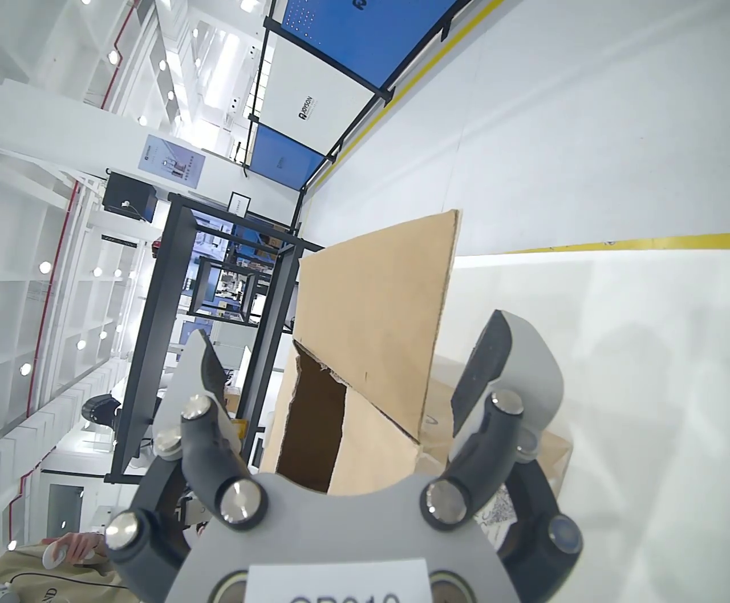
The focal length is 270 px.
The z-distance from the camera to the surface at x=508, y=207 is 1069 mm.
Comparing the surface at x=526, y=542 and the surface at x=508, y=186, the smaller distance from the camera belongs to the surface at x=526, y=542.
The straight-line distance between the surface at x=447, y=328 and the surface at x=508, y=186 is 1013 mm.
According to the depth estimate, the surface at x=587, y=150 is 839 mm from the camera.
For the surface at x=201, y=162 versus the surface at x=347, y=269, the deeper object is the surface at x=201, y=162.
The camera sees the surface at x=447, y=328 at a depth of 357 mm.
